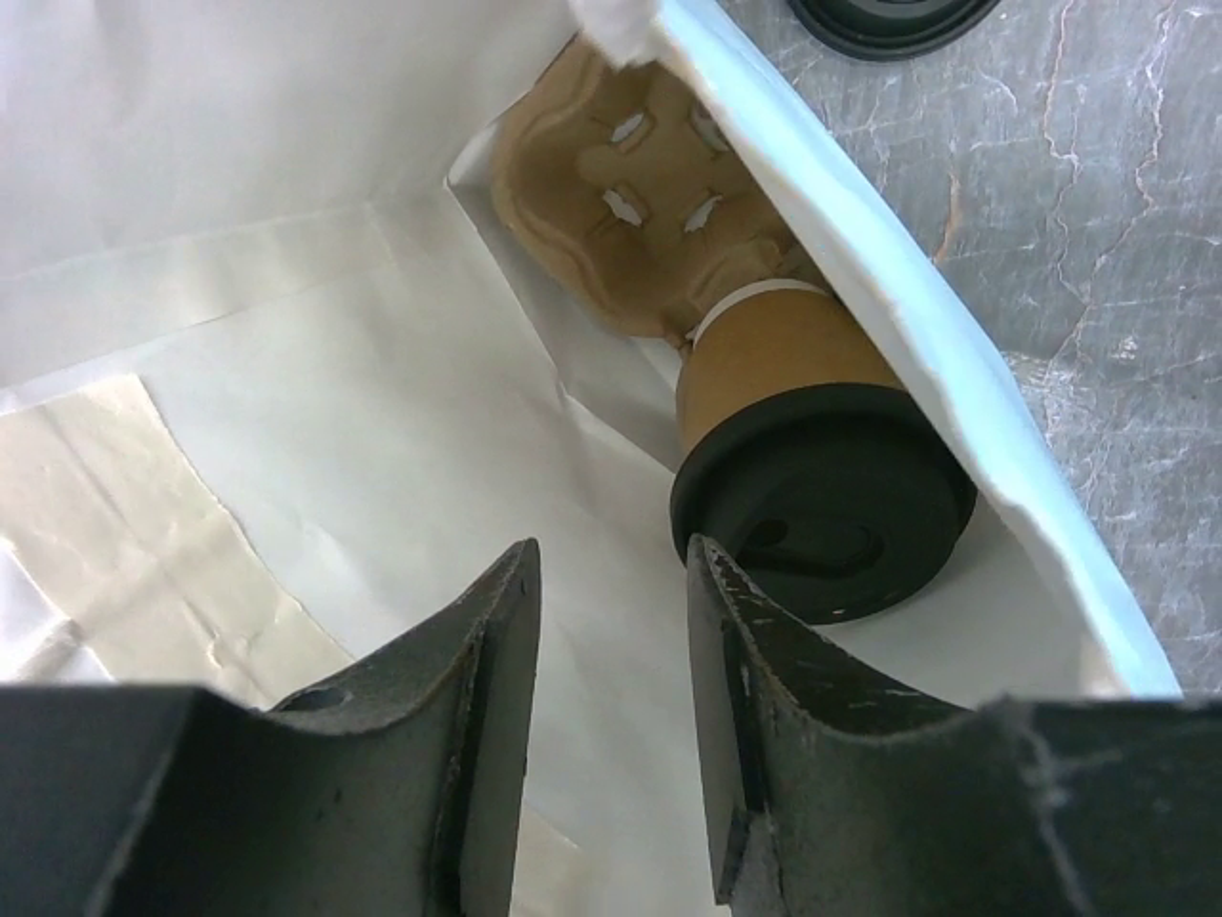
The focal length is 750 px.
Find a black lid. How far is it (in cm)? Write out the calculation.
Position in the image: (829, 488)
Opposite edges: (712, 430), (947, 557)
Span in pixels = √((947 - 712)² + (557 - 430)²) = 267 px
Real span ≈ 7.4 cm
Distance = focal length × real span / span in pixels = 750 × 7.4 / 267 = 20.8 cm
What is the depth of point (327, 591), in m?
0.18
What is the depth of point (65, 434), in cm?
14.2
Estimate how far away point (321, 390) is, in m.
0.20
